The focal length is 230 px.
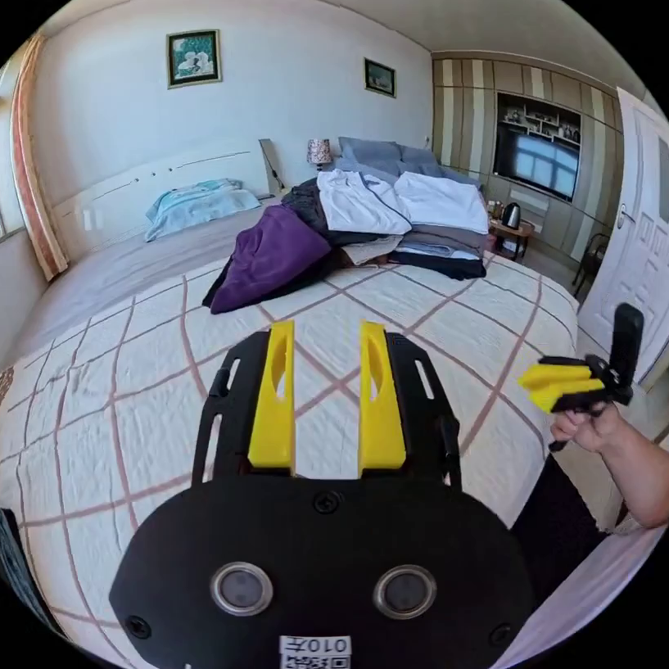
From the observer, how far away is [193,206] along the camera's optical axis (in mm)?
1248

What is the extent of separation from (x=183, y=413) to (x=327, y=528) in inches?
14.93

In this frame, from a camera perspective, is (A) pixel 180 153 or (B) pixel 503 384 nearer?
(B) pixel 503 384

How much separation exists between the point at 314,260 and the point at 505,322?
504 mm

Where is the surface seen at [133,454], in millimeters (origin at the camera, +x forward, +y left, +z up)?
(247, 313, -198)

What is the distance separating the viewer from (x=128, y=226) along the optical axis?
125.0 cm

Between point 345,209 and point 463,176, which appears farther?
point 463,176

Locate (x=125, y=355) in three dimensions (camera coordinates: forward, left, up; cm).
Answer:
(39.9, 48.7, -5.6)

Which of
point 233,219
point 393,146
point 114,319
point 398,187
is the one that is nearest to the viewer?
point 114,319

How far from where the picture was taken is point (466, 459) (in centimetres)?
26.4

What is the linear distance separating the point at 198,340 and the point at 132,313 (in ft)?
1.08

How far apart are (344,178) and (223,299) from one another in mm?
524

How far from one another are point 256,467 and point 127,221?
7.261 feet

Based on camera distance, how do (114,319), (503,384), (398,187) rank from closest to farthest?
1. (503,384)
2. (114,319)
3. (398,187)

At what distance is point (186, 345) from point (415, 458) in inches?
19.84

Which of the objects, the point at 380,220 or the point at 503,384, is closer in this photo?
the point at 503,384

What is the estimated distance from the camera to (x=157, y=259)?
0.85 metres

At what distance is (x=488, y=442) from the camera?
280 millimetres

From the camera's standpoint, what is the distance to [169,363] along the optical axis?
392 mm

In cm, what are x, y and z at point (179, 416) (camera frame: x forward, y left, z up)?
(31.2, 25.2, -13.8)

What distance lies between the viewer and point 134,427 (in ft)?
0.93

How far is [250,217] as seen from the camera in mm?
1227

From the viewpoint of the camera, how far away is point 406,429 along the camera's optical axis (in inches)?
2.85
